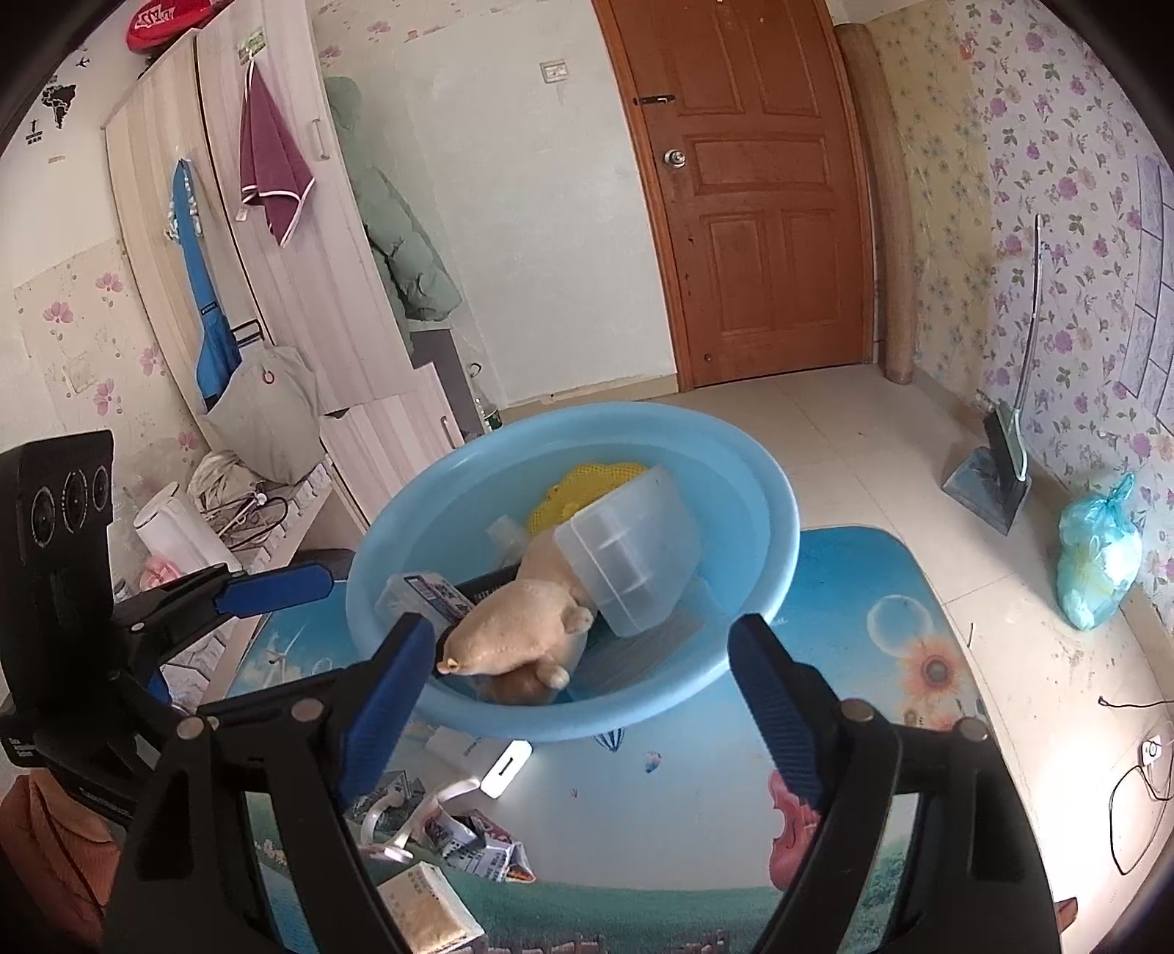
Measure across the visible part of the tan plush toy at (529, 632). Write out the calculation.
Actual size ≈ 4.3 cm
Endpoints: (489, 596), (572, 670)
Apparent size = √((572 - 489)² + (670 - 596)²) = 111 px
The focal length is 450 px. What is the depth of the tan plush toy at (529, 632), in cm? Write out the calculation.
Depth = focal length · actual size / apparent size = 450 · 4.3 / 111 = 17.4 cm
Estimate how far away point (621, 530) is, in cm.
18.8
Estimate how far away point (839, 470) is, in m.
1.14
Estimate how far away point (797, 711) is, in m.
0.07
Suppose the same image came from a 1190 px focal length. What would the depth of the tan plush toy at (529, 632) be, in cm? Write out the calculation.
Depth = focal length · actual size / apparent size = 1190 · 4.3 / 111 = 46.1 cm
